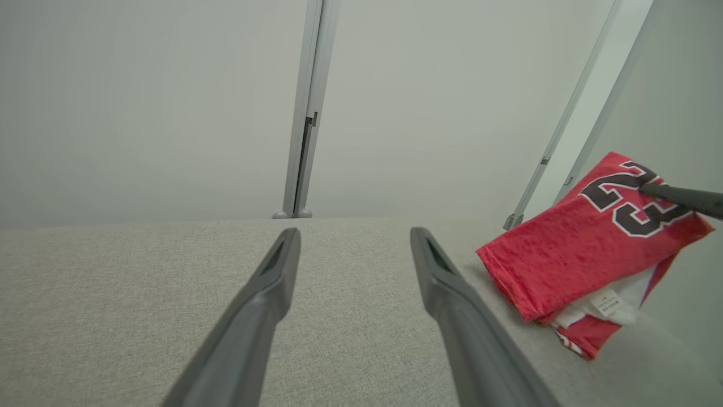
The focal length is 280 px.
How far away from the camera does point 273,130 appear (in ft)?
1.967

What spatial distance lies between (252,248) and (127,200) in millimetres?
382

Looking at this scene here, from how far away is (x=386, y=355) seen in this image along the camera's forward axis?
22.5 cm

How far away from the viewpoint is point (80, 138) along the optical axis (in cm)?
44.9

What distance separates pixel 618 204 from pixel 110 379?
18.07 inches

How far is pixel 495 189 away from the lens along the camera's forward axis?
1053 mm

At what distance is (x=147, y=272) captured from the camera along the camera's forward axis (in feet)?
0.833

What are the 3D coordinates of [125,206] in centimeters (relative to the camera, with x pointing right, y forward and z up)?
(-45.0, 52.3, -1.8)

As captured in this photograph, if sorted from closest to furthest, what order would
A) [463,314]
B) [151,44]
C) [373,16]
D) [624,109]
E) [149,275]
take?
[463,314] → [149,275] → [151,44] → [373,16] → [624,109]

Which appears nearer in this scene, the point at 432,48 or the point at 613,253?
the point at 613,253

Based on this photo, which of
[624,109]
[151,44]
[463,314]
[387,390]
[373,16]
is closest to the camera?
[463,314]

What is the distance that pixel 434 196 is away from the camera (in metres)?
0.936

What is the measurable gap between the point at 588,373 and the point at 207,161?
0.662 meters

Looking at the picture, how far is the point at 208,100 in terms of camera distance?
51.8 centimetres

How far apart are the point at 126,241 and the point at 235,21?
40.7 cm

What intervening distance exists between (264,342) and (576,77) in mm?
1278

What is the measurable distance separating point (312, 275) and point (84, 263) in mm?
216

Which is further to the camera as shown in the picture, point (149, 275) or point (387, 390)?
point (149, 275)

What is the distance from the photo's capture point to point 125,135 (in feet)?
1.569

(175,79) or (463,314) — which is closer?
(463,314)

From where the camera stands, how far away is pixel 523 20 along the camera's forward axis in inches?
29.84

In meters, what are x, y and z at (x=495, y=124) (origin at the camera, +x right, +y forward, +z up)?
(0.445, 0.898, 0.235)

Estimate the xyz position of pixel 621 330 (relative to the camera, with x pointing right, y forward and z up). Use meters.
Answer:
(0.343, 0.344, -0.175)
